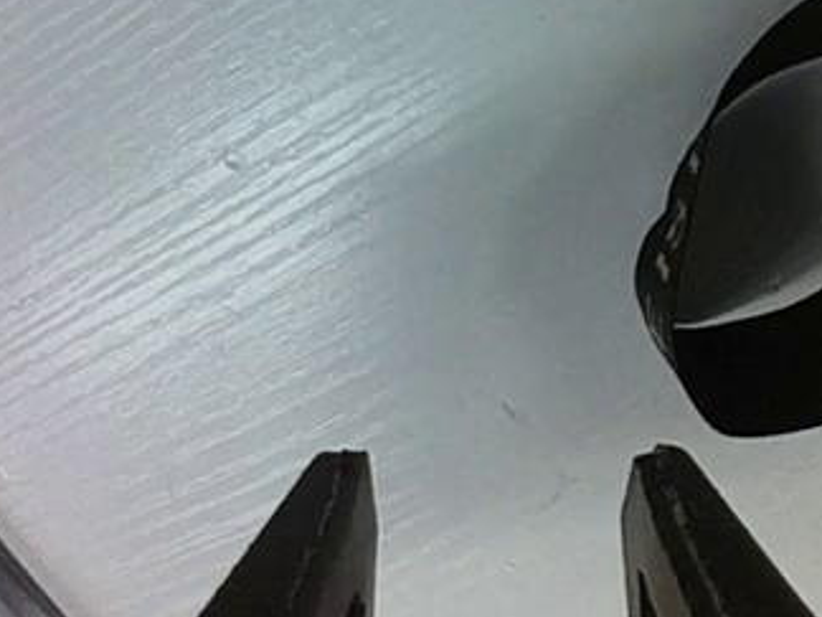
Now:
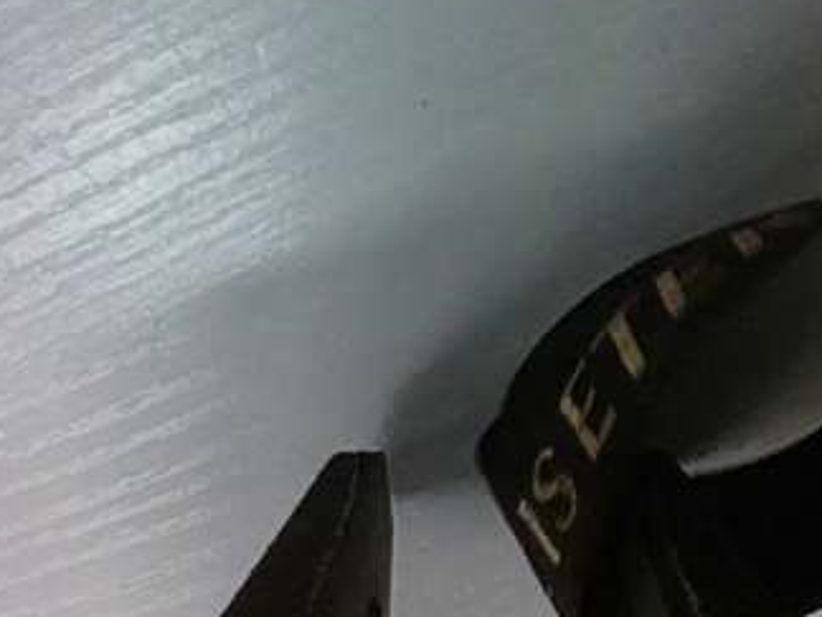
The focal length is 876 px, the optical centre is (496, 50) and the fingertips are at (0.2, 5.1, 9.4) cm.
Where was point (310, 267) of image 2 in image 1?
[470, 143]
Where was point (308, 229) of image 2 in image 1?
[468, 113]
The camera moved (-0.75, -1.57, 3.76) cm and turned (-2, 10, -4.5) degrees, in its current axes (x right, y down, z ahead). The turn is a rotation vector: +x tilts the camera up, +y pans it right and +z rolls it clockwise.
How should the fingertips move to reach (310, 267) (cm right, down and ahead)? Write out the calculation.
In image 1: (470, 143)
Lens distortion: small
Corrected for the turn = (470, 143) rotated by (2, -10, 4.5) degrees = (309, 105)
Parallax in y = 105 - 267 = -162 px
Pixels from centre = 105 - 50 = 55 px
Depth = (focal length · move down - pixels from centre · move ahead) / parallax = (876 · (-1.57) - 55 · 3.76) / (-162) = (-1375.32 - 206.8) / (-162) = -1582.12 / (-162) = 9.8 cm
Right of the camera = (x - centre x) · depth / focal length = (310 - 496) · 9.8 / 876 = -2.1 cm
Down from the camera = (y - centre y) · depth / focal length = (267 - 50) · 9.8 / 876 = 2.4 cm
Offset = (right, down, depth) - fingertips = (-2.1, 2.4, 9.8) - (0.2, 5.1, 9.4) = (-2.3, -2.7, 0.4) cm
Between the fingers? no
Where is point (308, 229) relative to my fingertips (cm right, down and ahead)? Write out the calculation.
In image 1: (468, 113)
Lens distortion: small
Corrected for the turn = (468, 113) rotated by (2, -10, 4.5) degrees = (309, 75)
Parallax in y = 75 - 229 = -154 px
Pixels from centre = 75 - 50 = 25 px
Depth = (focal length · move down - pixels from centre · move ahead) / parallax = (876 · (-1.57) - 25 · 3.76) / (-154) = (-1375.32 - 94) / (-154) = -1469.32 / (-154) = 9.5 cm
Right of the camera = (x - centre x) · depth / focal length = (308 - 496) · 9.5 / 876 = -2.0 cm
Down from the camera = (y - centre y) · depth / focal length = (229 - 50) · 9.5 / 876 = 1.9 cm
Offset = (right, down, depth) - fingertips = (-2.0, 1.9, 9.5) - (0.2, 5.1, 9.4) = (-2.2, -3.2, 0.1) cm
Between the fingers? no
